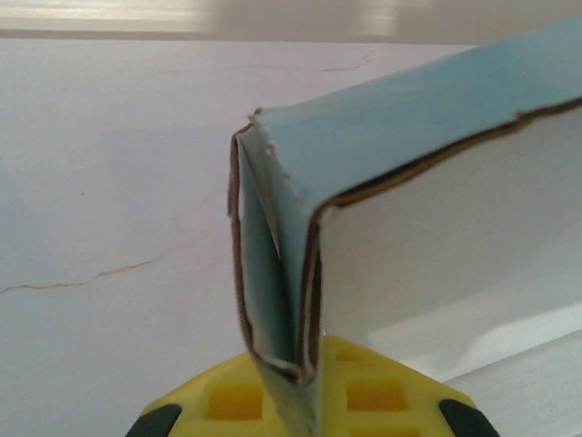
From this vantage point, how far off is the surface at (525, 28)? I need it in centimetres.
45.5 cm
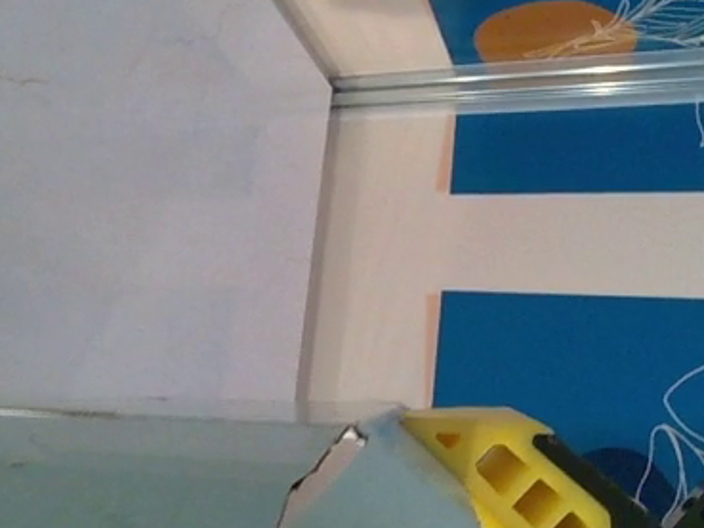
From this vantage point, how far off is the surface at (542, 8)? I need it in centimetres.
73.0 cm
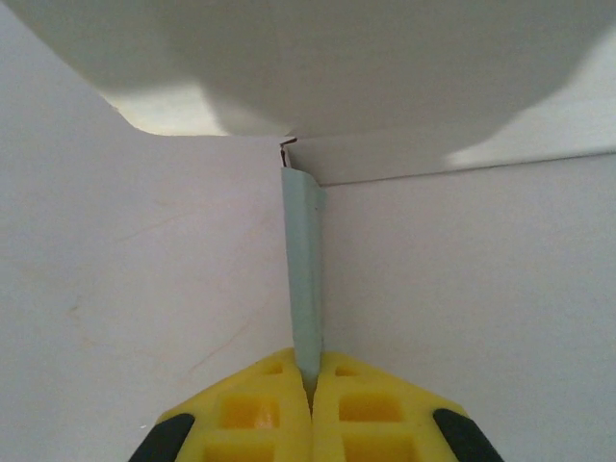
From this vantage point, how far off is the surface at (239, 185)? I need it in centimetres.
12.2 cm
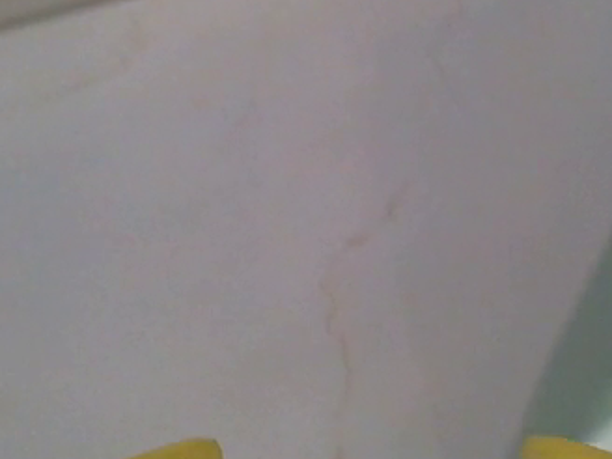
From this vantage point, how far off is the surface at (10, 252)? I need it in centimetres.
30.1 cm
